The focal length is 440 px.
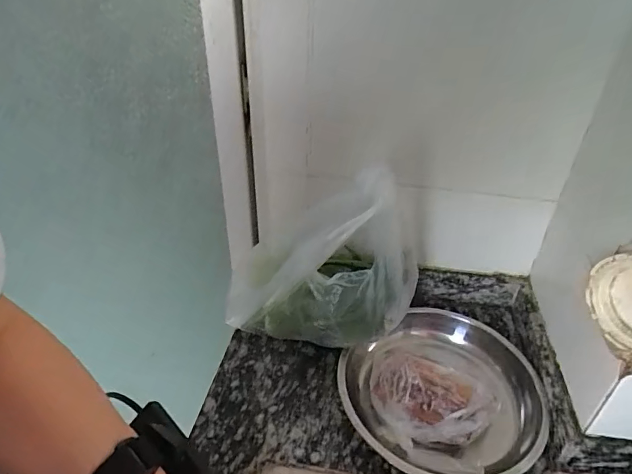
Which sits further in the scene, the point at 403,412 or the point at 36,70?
the point at 36,70

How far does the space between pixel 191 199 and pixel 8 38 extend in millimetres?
358

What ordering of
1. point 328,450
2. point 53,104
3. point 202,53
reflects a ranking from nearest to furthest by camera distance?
point 328,450, point 202,53, point 53,104

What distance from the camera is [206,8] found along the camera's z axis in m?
0.531

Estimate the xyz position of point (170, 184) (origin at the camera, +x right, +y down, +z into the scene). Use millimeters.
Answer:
(-242, -87, 727)

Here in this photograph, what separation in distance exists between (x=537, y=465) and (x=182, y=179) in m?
0.620

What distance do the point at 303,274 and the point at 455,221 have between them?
0.274 meters

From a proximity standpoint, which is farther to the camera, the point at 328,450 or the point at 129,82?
the point at 129,82

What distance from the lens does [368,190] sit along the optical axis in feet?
1.462

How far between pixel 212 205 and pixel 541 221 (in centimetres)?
50.6

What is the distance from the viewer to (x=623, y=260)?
0.396 metres

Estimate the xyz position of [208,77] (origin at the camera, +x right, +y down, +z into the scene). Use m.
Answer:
(-0.146, -0.217, 0.592)

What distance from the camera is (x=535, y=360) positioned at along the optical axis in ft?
1.811

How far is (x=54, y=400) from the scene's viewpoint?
270 mm

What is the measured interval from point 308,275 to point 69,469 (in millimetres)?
314

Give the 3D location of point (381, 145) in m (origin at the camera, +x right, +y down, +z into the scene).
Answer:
(0.100, -0.140, 0.666)

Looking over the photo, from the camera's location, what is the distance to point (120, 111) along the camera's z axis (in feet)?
2.233

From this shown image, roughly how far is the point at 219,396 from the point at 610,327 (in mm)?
427

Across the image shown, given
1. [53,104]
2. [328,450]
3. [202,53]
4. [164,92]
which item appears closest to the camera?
[328,450]

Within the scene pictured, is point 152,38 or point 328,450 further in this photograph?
point 152,38

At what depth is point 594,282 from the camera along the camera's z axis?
0.423 metres

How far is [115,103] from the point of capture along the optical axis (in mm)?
673

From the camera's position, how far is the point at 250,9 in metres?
0.485
